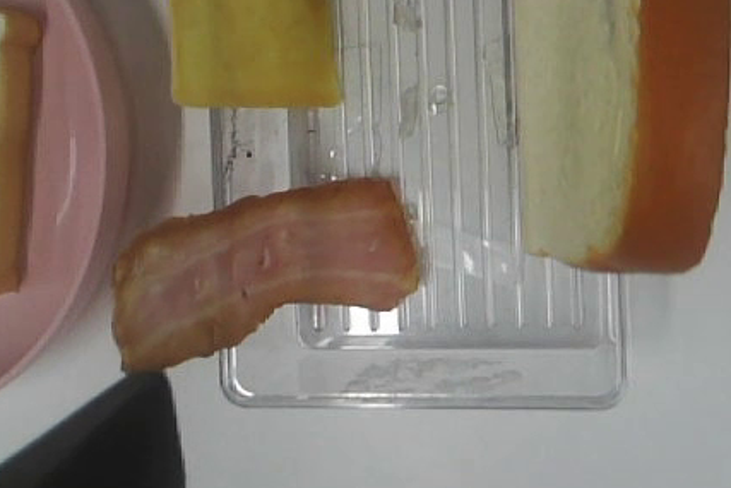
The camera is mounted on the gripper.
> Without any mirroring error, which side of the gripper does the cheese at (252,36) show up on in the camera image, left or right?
left
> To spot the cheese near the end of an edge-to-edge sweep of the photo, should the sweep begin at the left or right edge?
right
